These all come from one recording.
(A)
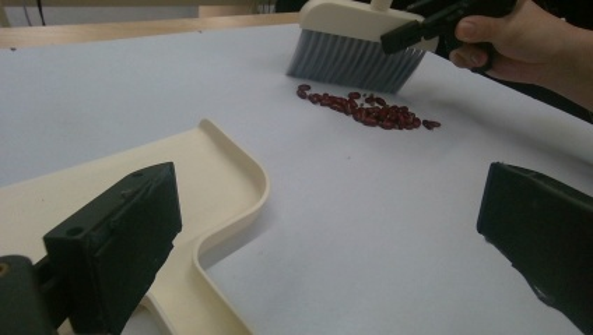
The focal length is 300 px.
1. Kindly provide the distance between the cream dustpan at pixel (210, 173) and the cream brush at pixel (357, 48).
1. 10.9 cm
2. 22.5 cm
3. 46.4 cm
2
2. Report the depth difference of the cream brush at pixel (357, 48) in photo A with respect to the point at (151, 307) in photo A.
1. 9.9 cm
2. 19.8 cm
2
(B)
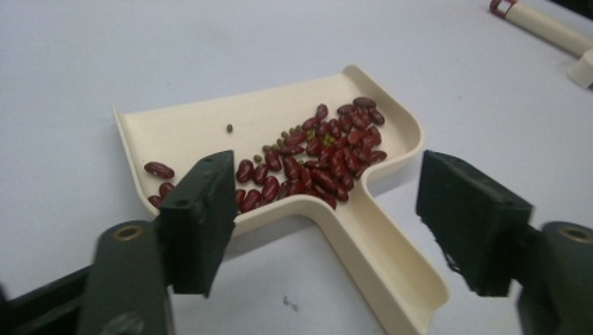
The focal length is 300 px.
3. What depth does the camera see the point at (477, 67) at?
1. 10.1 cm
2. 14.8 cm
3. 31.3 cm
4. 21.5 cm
3
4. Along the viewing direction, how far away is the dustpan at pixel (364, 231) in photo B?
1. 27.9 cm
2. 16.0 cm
2
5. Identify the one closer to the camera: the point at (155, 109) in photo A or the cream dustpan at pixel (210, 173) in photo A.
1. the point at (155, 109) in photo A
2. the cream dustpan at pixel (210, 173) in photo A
2
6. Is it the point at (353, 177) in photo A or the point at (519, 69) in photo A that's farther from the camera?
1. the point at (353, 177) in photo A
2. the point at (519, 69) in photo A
2
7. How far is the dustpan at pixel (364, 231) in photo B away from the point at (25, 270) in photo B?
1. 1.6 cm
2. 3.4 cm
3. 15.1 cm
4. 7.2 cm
3
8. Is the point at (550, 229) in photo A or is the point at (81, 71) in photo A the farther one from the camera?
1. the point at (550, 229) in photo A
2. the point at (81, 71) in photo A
2
